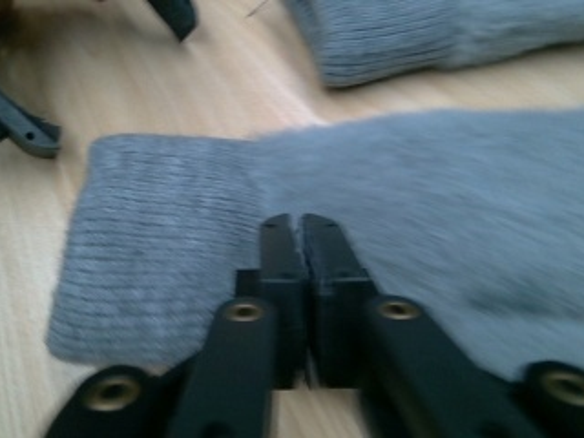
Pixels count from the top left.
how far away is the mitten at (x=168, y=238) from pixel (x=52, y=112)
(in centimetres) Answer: 11.7
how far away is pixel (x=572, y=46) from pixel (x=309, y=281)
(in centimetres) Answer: 21.4
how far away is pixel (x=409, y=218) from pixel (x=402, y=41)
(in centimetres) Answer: 9.0
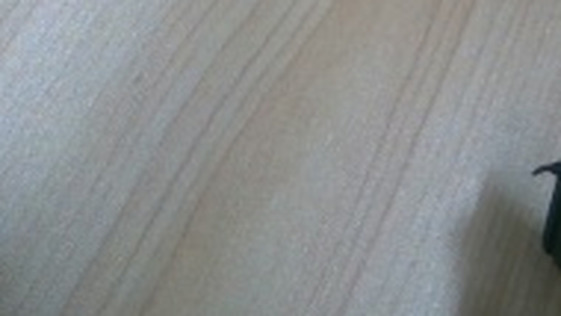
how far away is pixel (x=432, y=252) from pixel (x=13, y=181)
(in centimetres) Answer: 6.4
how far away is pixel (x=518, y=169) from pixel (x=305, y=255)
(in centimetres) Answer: 3.7
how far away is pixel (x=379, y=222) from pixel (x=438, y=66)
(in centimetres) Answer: 3.0
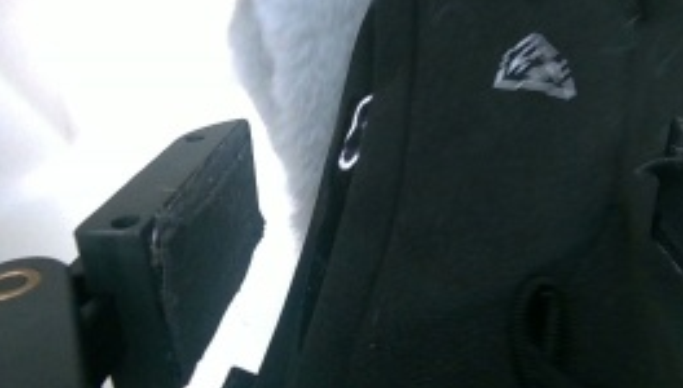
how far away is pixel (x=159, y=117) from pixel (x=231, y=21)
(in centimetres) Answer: 4.2
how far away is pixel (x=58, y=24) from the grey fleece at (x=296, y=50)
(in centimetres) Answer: 9.3
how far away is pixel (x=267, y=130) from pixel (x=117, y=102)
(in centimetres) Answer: 5.3
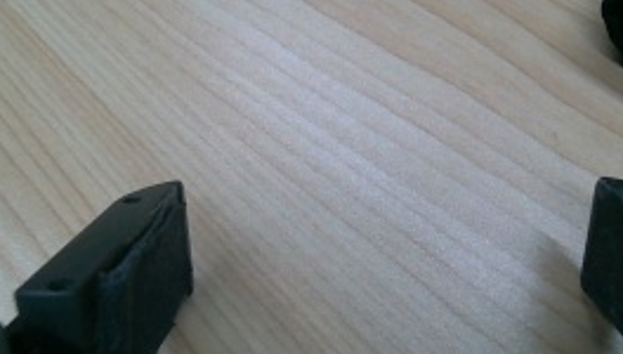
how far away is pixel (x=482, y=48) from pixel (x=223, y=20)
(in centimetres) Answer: 6.9
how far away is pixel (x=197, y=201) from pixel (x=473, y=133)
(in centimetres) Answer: 6.4
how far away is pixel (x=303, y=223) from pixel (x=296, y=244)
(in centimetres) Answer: 0.5
